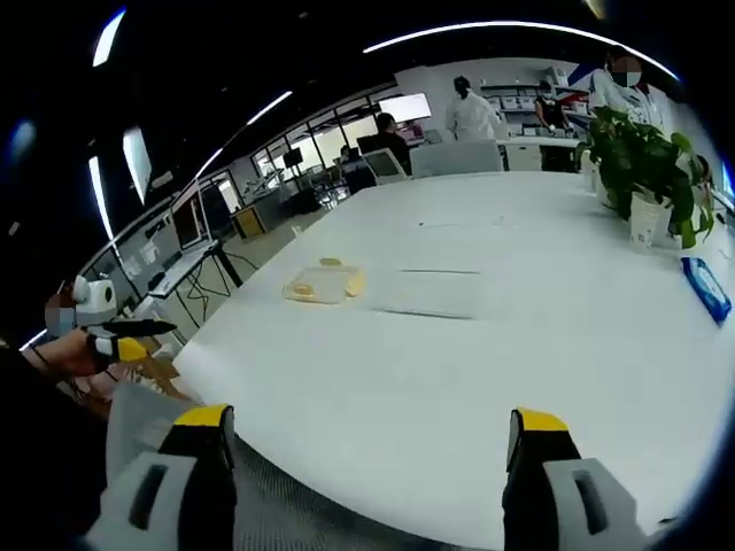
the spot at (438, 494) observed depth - 15.0 cm
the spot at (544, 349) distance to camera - 22.3 cm
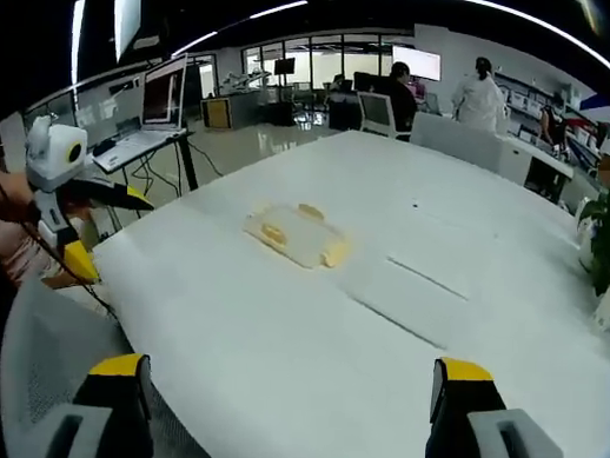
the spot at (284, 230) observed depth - 45.9 cm
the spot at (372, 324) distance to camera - 29.5 cm
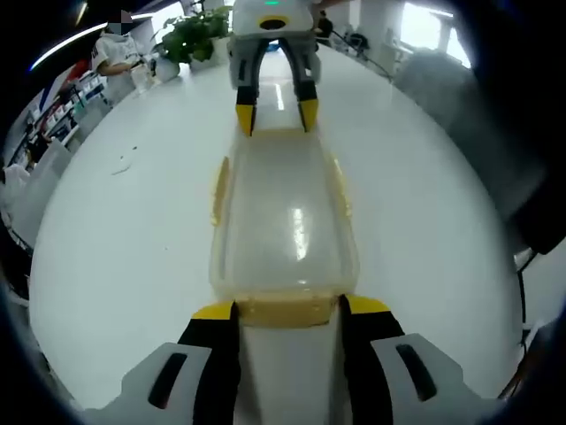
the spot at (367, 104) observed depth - 27.7 cm
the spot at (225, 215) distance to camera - 15.6 cm
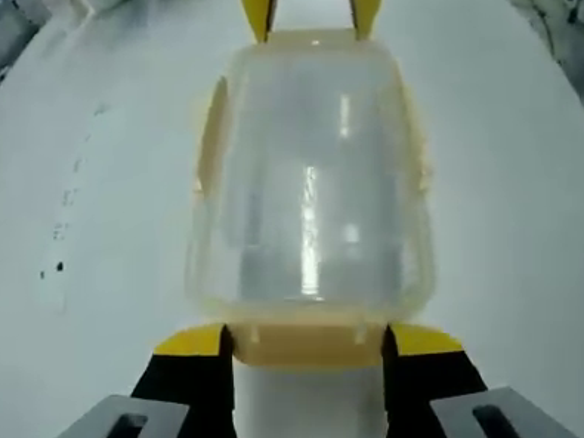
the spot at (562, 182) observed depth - 20.5 cm
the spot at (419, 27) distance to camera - 30.3 cm
